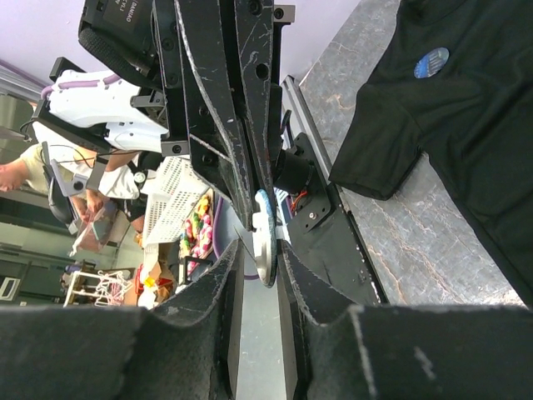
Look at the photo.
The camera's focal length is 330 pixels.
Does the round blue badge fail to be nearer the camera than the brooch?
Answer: Yes.
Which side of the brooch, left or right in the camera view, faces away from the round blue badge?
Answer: Left.
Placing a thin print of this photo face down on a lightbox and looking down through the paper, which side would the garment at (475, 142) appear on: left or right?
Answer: Left.
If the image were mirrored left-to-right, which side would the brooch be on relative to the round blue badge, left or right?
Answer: Right.
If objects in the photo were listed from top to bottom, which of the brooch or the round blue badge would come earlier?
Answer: The round blue badge.
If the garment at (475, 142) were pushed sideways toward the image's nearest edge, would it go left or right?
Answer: Right.
